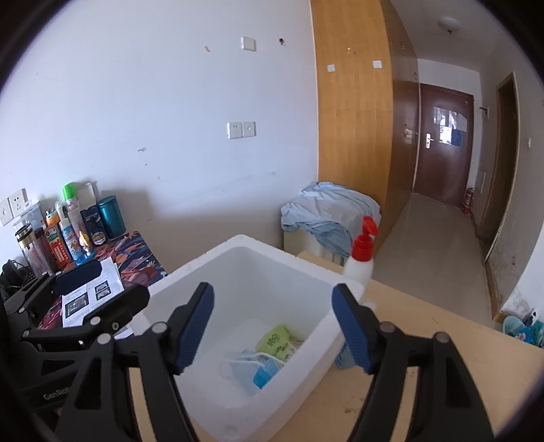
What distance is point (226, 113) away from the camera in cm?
89.1

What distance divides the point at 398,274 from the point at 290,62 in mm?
1757

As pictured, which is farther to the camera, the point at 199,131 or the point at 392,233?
the point at 392,233

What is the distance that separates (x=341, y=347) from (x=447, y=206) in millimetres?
3763

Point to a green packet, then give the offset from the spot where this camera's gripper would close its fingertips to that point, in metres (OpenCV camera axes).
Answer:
(275, 342), offset (0.003, 0.108, 0.116)

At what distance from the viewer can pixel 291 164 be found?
137.0 cm

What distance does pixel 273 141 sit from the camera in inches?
46.39

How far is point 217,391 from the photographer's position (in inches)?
8.34

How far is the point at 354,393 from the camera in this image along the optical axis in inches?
8.04

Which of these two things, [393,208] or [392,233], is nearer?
[393,208]

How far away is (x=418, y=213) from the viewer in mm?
2363

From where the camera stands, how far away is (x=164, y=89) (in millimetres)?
626

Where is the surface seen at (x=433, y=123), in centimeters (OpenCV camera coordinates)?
(265.8, -179.4, 232.0)

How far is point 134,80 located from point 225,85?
0.45 metres

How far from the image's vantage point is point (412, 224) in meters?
2.11

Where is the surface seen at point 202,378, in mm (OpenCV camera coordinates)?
(-97, 205, 226)

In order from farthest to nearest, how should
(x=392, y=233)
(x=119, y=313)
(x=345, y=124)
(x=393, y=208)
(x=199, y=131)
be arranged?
(x=392, y=233), (x=393, y=208), (x=345, y=124), (x=199, y=131), (x=119, y=313)

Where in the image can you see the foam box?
(238, 248)

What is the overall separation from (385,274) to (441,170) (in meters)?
2.65
